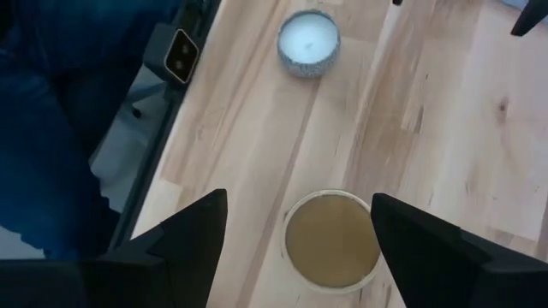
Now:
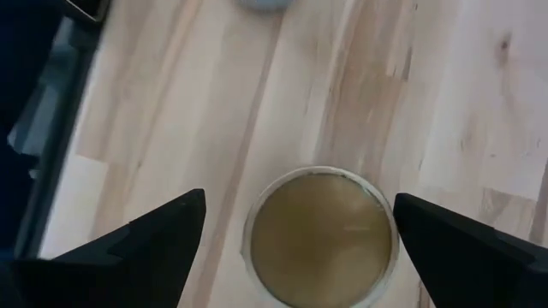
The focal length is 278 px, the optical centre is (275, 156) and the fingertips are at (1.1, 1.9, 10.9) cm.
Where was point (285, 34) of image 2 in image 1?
[321, 96]
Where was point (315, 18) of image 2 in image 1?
[345, 84]
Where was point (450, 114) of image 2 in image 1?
[456, 162]
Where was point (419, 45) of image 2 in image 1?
[429, 106]
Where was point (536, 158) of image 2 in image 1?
[535, 203]
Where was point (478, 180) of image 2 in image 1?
[482, 219]
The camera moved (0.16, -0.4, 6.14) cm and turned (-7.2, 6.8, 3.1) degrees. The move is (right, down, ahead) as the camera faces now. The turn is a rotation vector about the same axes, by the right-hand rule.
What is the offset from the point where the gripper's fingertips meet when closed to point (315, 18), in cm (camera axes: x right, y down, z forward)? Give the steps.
Same point in image 1: (345, 84)
Lens distortion: small
Corrected for the turn = (345, 84) rotated by (7.2, -6.8, -3.1) degrees = (308, 44)
Parallax in y = 44 − 18 = 26 px
Pixels from centre = 44 − 156 = -112 px
Depth = (focal length × move down − pixels from centre × move ahead) / parallax = (278 × (-0.4) − (-112) × 6.14) / 26 = (-111.2 − (-687.68)) / 26 = 576.48 / 26 = 22.2 cm
Right of the camera ≈ 3.2 cm
Down from the camera ≈ -11.2 cm
From the fingertips = (right, down, depth) − fingertips = (3.2, -11.2, 22.2) − (1.1, 1.9, 10.9) = (2.1, -13.1, 11.3) cm
Would closing now pinch that exact spot? no
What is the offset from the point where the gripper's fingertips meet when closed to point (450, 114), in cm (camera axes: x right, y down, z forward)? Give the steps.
Same point in image 1: (456, 162)
Lens distortion: small
Corrected for the turn = (456, 162) rotated by (7.2, -6.8, -3.1) degrees = (412, 119)
Parallax in x = 412 − 450 = -38 px
Pixels from centre = 412 − 275 = 137 px
Depth = (focal length × move right − pixels from centre × move ahead) / parallax = (278 × 0.16 − 137 × 6.14) / (-38) = (44.48 − 841.18) / (-38) = -796.7 / (-38) = 21.0 cm
Right of the camera ≈ 13.4 cm
Down from the camera ≈ -3.2 cm
From the fingertips = (right, down, depth) − fingertips = (13.4, -3.2, 21.0) − (1.1, 1.9, 10.9) = (12.3, -5.1, 10.1) cm
Would closing now pinch that exact spot? no
